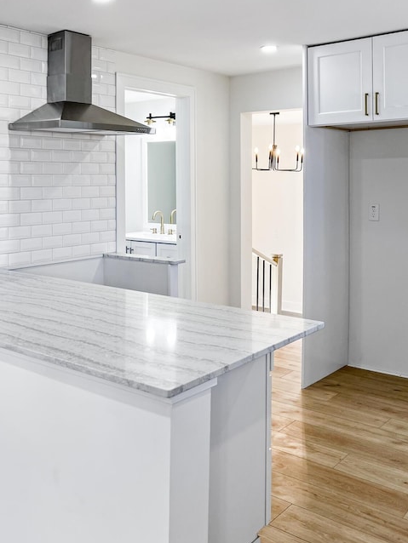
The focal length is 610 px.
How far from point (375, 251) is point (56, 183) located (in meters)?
2.37

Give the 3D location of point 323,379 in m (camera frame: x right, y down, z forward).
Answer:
(0.87, 0.79, 4.45)

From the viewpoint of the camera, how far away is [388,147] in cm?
446

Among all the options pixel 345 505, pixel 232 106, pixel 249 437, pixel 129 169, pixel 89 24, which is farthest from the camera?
pixel 129 169

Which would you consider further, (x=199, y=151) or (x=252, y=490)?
(x=199, y=151)

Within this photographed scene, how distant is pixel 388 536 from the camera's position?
241 centimetres

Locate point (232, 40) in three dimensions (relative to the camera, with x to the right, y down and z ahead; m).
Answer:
(0.19, -1.50, 3.98)

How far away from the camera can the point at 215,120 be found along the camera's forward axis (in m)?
5.24

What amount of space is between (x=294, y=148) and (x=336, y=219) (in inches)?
137

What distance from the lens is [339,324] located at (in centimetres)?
462

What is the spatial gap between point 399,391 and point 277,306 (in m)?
2.46

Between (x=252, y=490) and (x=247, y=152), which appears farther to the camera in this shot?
(x=247, y=152)

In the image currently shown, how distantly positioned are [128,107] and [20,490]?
6.03 metres

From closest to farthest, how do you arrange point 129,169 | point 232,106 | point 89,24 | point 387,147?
point 89,24 < point 387,147 < point 232,106 < point 129,169

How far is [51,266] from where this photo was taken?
3899 mm

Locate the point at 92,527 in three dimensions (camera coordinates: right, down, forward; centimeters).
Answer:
(-31, 71, 166)

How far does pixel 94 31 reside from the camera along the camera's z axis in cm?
377

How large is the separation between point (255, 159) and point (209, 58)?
11.1 feet

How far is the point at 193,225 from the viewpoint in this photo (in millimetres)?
5051

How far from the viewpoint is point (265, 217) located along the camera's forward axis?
807cm

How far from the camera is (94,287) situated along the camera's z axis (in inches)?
111

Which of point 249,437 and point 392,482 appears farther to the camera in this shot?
point 392,482

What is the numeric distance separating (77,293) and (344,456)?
5.31 ft
